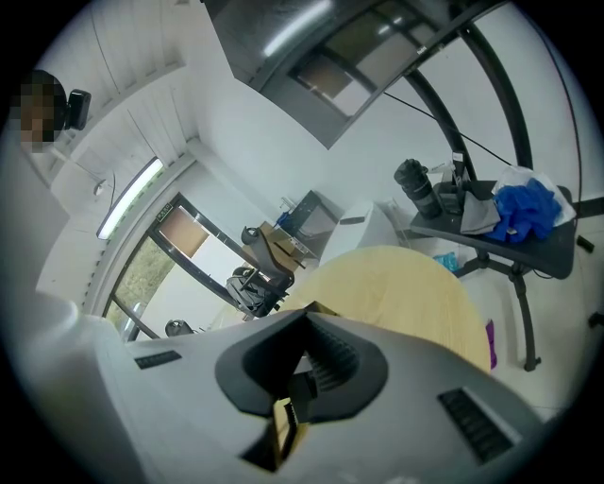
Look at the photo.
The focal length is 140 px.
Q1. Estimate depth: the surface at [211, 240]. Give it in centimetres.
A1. 216.6

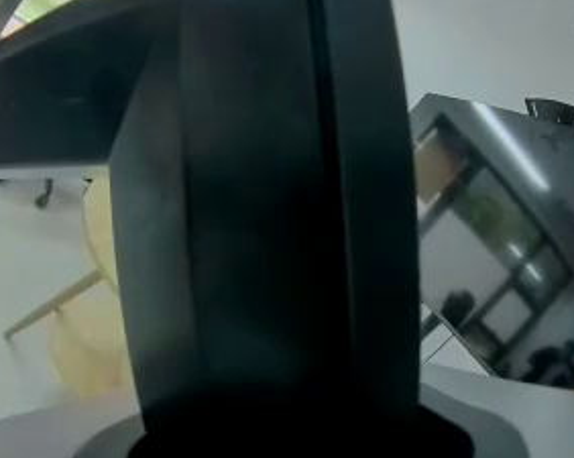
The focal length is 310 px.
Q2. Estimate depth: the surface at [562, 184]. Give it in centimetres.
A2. 65.2

